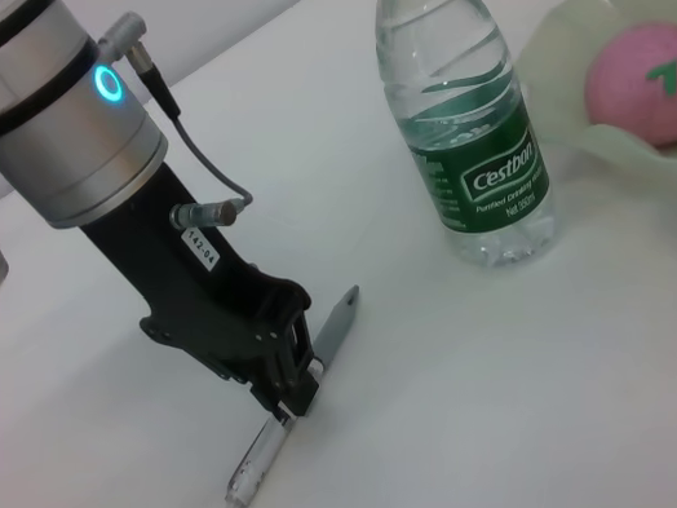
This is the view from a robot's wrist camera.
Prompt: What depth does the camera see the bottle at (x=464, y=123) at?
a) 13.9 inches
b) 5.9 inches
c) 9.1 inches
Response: a)

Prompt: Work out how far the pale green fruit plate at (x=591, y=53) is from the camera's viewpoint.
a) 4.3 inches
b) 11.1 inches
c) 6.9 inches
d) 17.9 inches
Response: d)

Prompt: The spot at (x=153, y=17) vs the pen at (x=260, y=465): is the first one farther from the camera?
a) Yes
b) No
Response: a)

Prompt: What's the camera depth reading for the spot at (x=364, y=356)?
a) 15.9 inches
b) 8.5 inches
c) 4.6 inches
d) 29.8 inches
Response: a)

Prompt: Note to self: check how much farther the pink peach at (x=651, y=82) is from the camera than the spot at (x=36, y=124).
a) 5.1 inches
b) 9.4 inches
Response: a)

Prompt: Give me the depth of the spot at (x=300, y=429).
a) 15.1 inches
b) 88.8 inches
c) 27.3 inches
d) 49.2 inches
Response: a)

